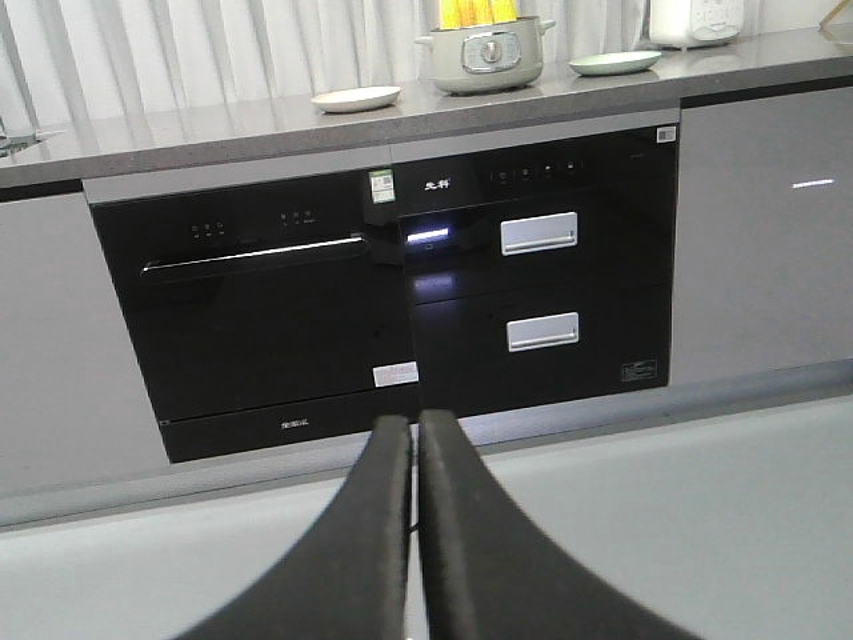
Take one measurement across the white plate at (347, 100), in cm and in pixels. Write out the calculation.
Real span ≈ 16.5 cm
Endpoints: (318, 105), (397, 94)
Span in the image = √((397 − 318)² + (105 − 94)²) = 80 px
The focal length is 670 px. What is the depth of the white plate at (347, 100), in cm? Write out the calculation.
Distance from the camera = focal length × real span / span in the image = 670 × 16.5 / 80 = 138.2 cm
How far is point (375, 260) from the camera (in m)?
1.38
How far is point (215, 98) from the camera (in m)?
1.83
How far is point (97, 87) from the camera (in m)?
1.79
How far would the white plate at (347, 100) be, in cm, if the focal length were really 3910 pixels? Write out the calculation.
Distance from the camera = focal length × real span / span in the image = 3910 × 16.5 / 80 = 806.4 cm
